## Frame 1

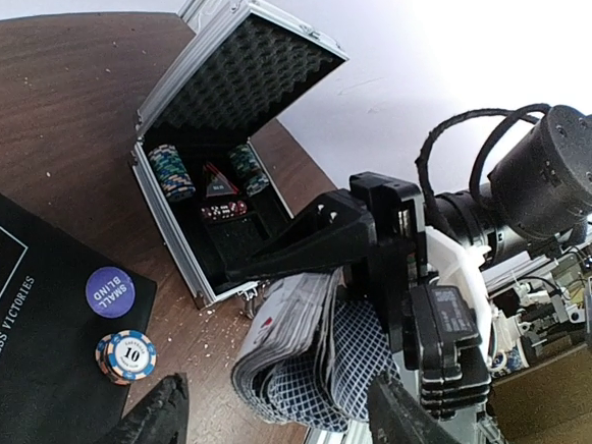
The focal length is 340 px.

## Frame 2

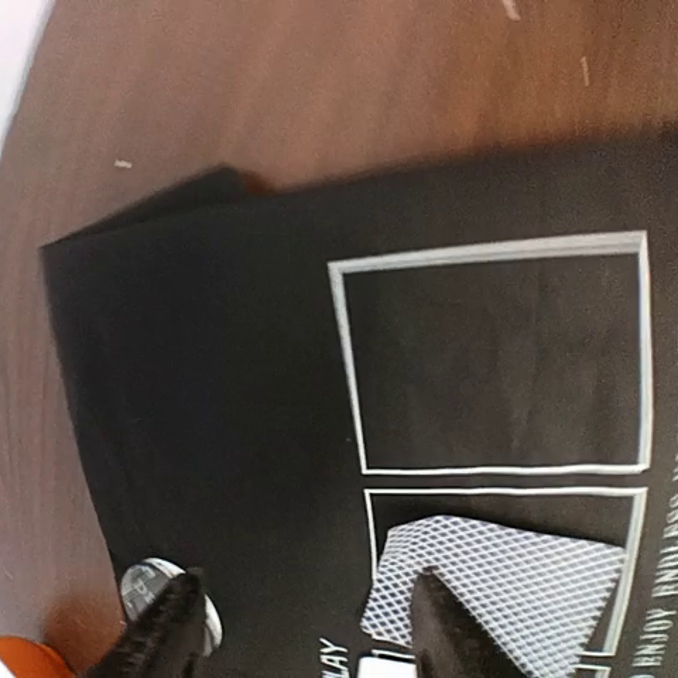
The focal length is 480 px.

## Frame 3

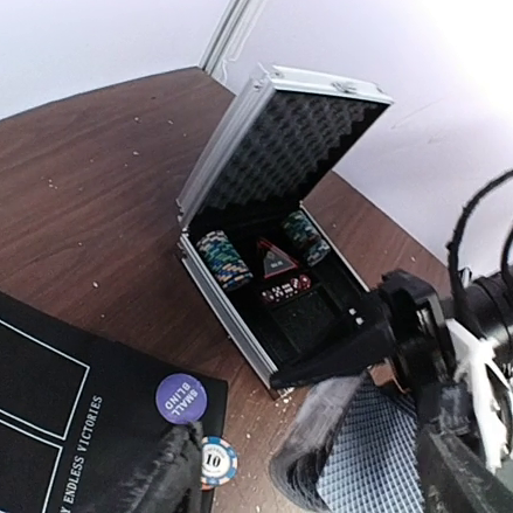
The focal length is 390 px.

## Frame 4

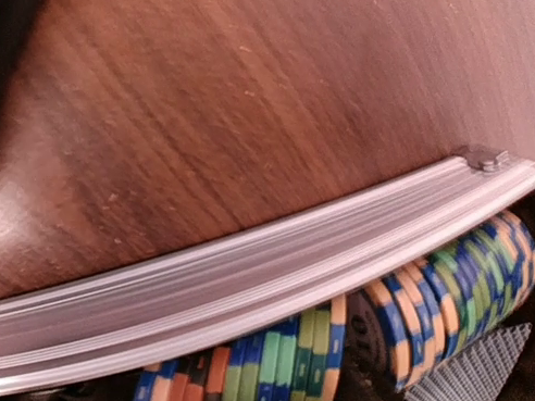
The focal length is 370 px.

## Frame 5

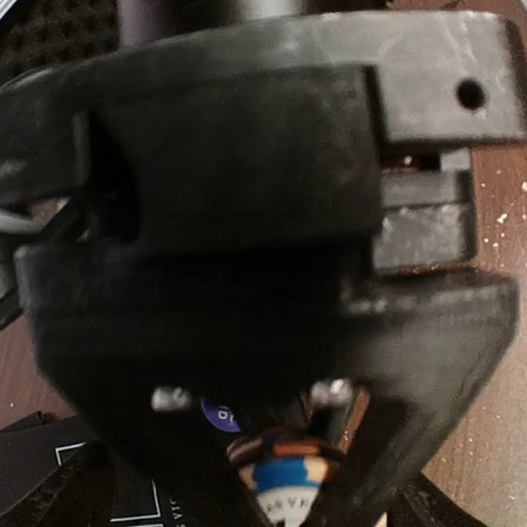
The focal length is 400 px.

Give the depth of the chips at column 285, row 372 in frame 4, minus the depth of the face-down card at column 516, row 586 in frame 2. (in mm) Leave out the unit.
-74
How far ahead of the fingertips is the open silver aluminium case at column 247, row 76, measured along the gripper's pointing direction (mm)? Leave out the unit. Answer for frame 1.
357
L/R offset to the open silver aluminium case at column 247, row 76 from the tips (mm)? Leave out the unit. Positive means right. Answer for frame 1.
-41
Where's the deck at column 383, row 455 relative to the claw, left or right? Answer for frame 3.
right
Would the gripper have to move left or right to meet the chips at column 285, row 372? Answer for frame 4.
right
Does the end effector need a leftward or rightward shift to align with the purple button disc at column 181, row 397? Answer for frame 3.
left
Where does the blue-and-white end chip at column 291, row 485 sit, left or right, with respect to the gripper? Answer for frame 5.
right
